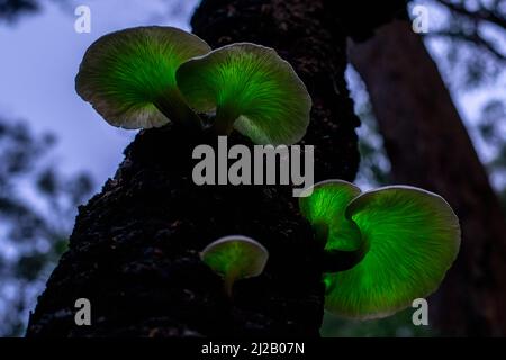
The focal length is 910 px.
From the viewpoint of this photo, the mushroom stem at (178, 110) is 0.713 m away.
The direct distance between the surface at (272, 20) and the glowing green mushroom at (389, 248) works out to 0.277 m.
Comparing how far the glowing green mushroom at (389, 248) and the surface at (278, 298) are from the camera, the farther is the glowing green mushroom at (389, 248).
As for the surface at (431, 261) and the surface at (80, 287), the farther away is the surface at (431, 261).
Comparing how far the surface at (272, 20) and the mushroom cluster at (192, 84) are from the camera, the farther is the surface at (272, 20).
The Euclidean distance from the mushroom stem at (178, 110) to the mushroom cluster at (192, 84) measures 0.023 m.
